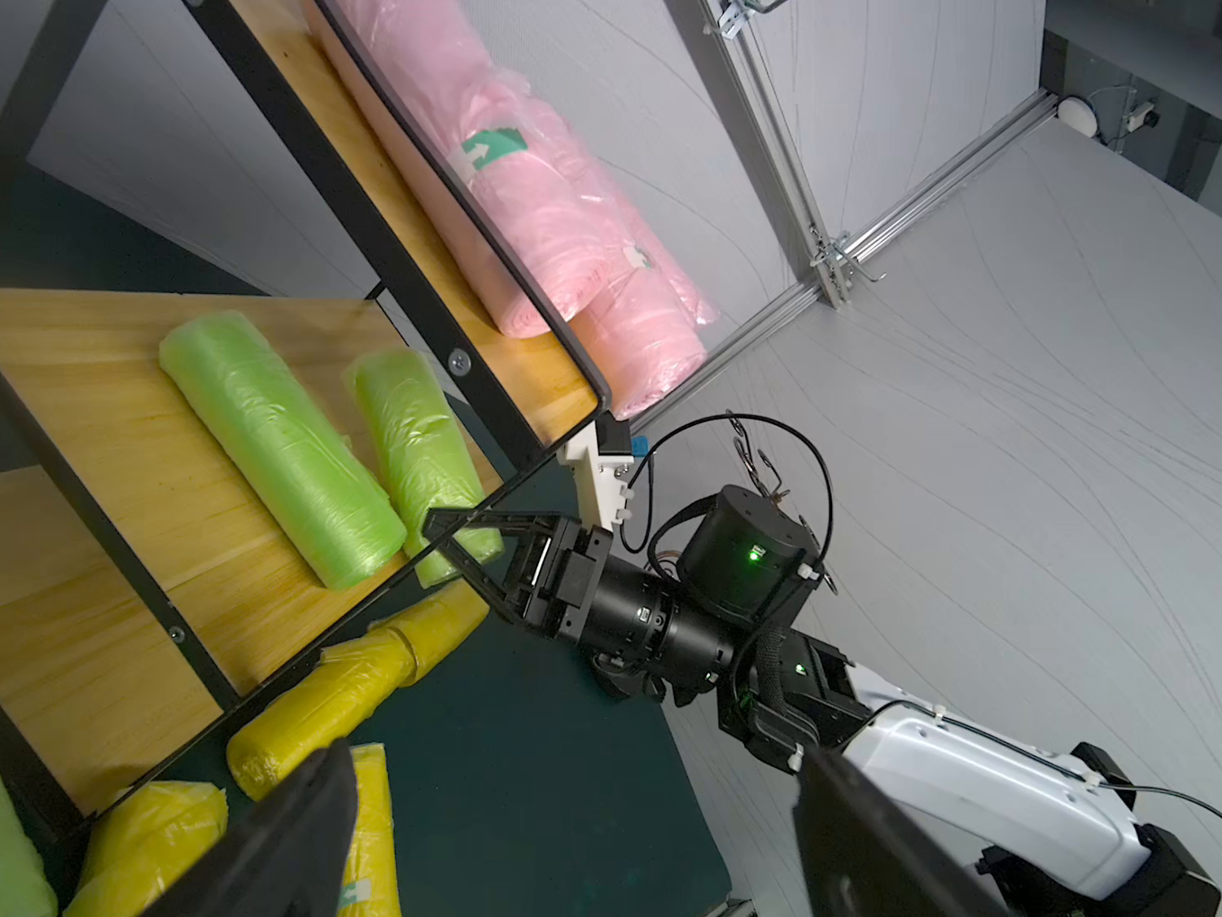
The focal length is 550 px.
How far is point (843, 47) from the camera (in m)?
0.671
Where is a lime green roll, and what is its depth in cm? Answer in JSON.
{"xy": [253, 405], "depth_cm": 26.5}
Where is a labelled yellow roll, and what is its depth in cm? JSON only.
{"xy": [367, 666], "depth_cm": 43.2}
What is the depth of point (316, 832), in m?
0.080
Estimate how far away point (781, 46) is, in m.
0.642
